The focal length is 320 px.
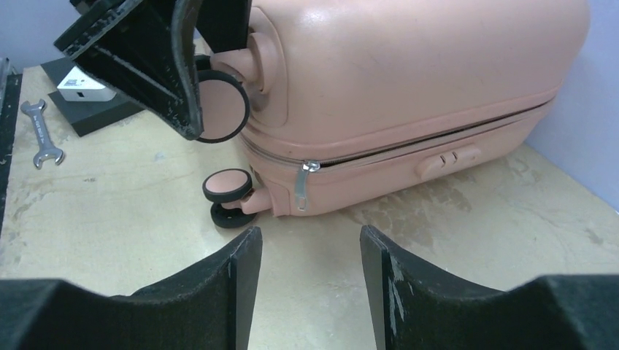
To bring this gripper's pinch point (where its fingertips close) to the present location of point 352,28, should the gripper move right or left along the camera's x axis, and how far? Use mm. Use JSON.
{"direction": "right", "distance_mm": 30}

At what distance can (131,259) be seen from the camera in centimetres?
34.2

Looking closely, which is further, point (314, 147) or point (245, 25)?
point (314, 147)

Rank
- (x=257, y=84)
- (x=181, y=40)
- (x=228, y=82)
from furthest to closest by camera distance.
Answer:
(x=257, y=84), (x=228, y=82), (x=181, y=40)

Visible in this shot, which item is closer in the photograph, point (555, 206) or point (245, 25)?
point (245, 25)

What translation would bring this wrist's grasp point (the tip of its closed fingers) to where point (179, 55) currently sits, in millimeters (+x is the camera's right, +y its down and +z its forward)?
(-69, -91, 16)

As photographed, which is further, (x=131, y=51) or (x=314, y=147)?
(x=314, y=147)

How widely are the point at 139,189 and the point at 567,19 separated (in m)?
0.512

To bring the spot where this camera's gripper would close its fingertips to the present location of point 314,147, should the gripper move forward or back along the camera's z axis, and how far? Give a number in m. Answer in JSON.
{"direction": "forward", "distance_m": 0.124}

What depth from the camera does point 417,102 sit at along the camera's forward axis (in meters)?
0.277

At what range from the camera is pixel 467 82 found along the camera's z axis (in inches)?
11.20

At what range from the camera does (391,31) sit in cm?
24.5

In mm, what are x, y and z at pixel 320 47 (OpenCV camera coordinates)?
(4, -97, 232)

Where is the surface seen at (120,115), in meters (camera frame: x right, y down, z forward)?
(-0.303, -0.099, 0.487)

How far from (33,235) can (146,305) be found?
430mm

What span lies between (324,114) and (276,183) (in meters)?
0.097

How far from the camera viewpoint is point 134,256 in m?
0.344

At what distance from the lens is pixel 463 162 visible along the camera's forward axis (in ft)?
1.134

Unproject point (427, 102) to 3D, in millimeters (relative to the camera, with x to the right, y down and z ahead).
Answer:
(100, -69, 281)

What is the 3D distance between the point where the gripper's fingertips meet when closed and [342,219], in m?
0.244

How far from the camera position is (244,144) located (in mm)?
313

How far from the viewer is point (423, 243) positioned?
0.371 meters

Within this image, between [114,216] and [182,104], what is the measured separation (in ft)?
0.857

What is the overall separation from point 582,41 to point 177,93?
0.396 metres

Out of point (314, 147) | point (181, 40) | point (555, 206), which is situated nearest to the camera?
point (181, 40)

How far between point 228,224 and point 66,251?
0.586 ft

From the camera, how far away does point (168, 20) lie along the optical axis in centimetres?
15.3
